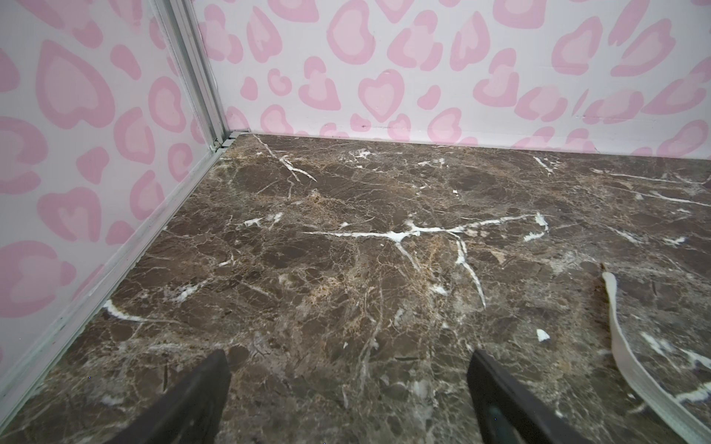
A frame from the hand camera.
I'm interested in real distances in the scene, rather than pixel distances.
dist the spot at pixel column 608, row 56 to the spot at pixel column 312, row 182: 17.6 in
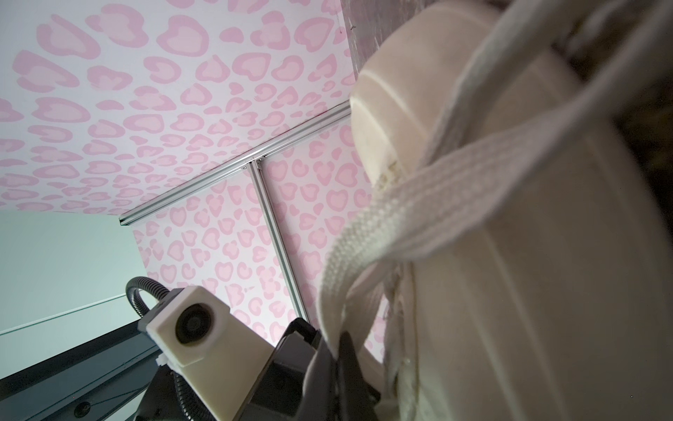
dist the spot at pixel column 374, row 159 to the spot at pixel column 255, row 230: 30.7 in
